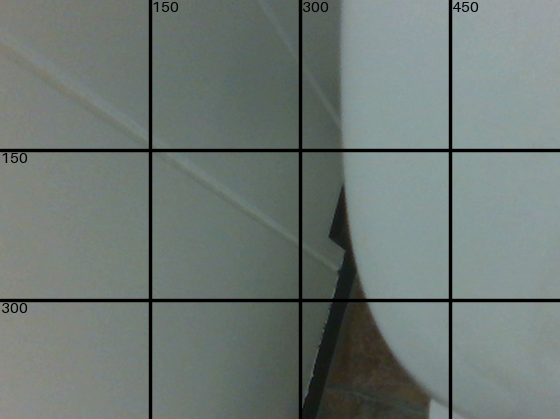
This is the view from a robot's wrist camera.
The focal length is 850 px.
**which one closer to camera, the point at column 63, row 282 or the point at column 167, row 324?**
the point at column 63, row 282

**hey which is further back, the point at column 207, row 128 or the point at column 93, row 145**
the point at column 207, row 128

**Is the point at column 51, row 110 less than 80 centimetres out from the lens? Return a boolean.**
true

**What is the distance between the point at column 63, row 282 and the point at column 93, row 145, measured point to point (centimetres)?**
6.3 centimetres

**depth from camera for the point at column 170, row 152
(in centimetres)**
44.9 centimetres

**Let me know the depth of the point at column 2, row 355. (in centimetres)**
36.0 centimetres

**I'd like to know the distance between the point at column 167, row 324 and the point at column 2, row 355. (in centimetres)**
14.2 centimetres

